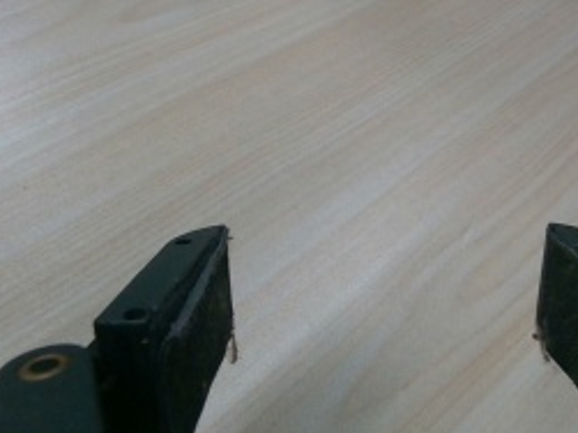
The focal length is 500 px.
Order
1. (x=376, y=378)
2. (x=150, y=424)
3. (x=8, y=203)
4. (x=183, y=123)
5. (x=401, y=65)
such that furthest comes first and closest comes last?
(x=401, y=65) > (x=183, y=123) > (x=8, y=203) > (x=376, y=378) > (x=150, y=424)

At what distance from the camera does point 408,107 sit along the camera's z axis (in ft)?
0.65

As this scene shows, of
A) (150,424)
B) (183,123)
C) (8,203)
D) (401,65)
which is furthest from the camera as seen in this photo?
(401,65)

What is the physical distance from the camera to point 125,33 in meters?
0.21

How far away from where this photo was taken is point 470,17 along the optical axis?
237 millimetres

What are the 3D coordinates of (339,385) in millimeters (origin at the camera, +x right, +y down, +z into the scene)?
(14, 46, 134)

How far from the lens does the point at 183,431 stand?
7.4cm

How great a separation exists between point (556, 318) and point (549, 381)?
2.41 inches

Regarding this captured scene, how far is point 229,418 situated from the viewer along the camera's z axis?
0.13m

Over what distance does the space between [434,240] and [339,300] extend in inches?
1.55

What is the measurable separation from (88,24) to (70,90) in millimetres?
40

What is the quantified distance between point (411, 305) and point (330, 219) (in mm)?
38

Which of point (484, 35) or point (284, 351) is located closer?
point (284, 351)

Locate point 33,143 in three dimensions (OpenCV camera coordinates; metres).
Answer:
(-0.085, -0.024, 0.179)

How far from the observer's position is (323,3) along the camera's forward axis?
0.23 metres

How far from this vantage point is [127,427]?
0.07m

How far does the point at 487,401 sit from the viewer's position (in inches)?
5.20

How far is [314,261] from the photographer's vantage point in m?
0.16

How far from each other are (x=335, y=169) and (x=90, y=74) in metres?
0.10

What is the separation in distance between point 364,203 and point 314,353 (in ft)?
0.18

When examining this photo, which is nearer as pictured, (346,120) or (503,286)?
(503,286)

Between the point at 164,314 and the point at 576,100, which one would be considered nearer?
the point at 164,314

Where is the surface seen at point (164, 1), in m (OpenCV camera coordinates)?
(-0.054, -0.095, 0.229)
